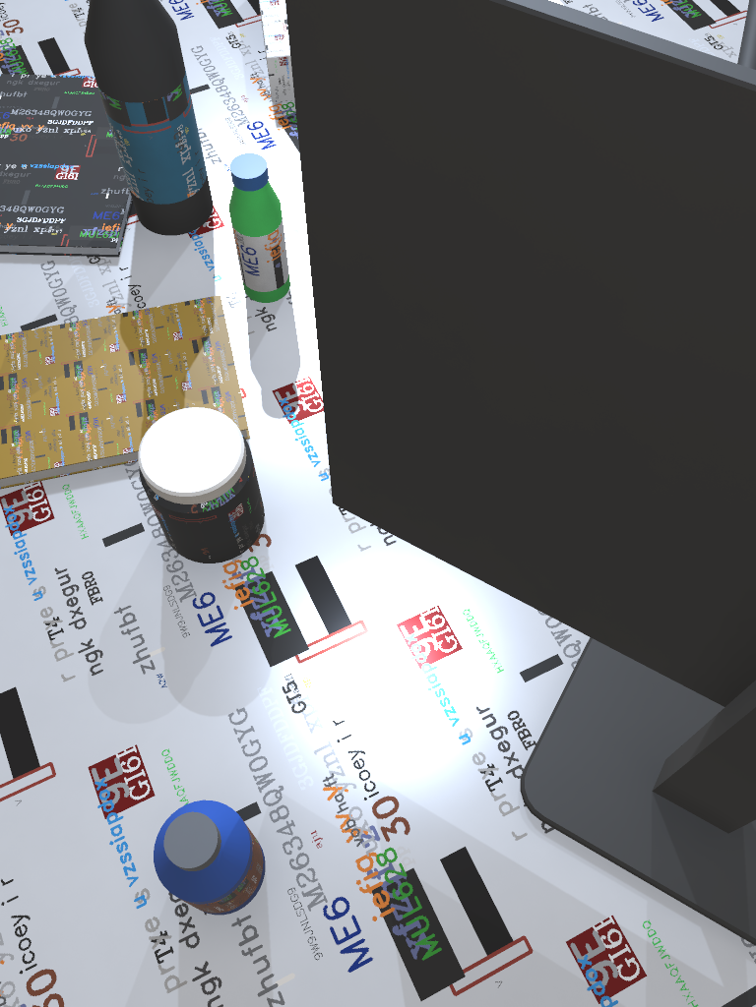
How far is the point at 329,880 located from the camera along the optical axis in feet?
2.01

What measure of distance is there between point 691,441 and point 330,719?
0.38 m

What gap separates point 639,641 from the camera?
52.6cm

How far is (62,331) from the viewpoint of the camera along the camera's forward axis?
2.691ft

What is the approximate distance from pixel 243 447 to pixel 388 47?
1.263ft

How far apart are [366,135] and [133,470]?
0.49 metres

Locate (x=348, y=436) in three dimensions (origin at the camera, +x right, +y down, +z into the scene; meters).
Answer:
(-0.016, -0.038, 0.515)

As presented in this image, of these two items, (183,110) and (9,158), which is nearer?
(183,110)

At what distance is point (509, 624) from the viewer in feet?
2.30

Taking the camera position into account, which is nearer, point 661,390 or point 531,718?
point 661,390

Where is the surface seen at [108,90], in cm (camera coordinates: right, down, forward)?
(-22.4, -34.4, 76.4)

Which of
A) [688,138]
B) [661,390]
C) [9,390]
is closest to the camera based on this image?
[688,138]

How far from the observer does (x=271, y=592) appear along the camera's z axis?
28.09 inches

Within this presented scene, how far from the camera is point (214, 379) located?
79.4 centimetres

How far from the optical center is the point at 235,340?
83.4 centimetres

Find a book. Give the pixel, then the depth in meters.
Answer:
(59,169), 0.925 meters

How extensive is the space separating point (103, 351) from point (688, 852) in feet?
2.01

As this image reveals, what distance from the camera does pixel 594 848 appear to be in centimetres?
61.3
